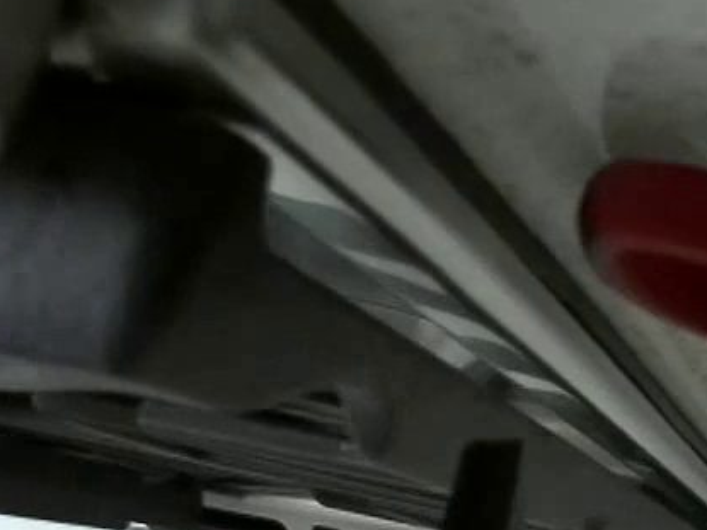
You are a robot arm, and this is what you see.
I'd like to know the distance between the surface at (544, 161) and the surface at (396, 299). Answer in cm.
approx 3.6 centimetres
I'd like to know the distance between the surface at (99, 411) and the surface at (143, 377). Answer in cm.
approx 17.6 centimetres
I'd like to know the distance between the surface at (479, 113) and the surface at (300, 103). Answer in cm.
approx 3.0 centimetres
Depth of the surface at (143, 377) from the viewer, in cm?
The surface at (143, 377) sits about 14.3 centimetres away.
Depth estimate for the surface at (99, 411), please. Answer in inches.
Close to 12.3 inches.
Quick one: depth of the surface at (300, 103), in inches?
It's 5.5 inches away.
